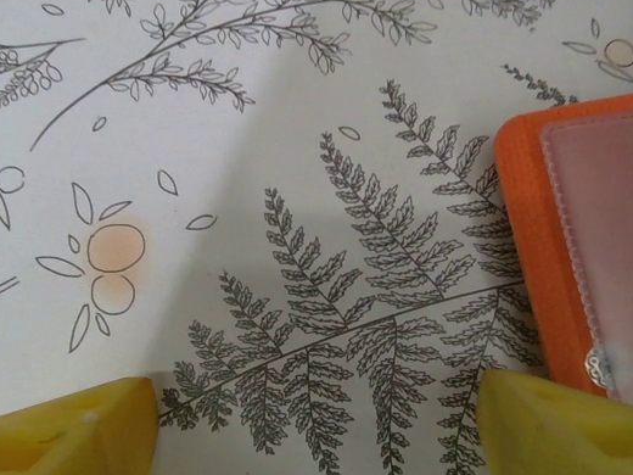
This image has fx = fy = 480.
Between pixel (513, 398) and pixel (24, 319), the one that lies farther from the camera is pixel (24, 319).
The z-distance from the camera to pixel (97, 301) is one hundred two millimetres.
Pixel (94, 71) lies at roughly one hundred eleven millimetres from the camera.
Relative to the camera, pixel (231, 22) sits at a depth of one hundred fourteen millimetres.
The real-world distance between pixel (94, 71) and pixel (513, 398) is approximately one hundred thirteen millimetres.
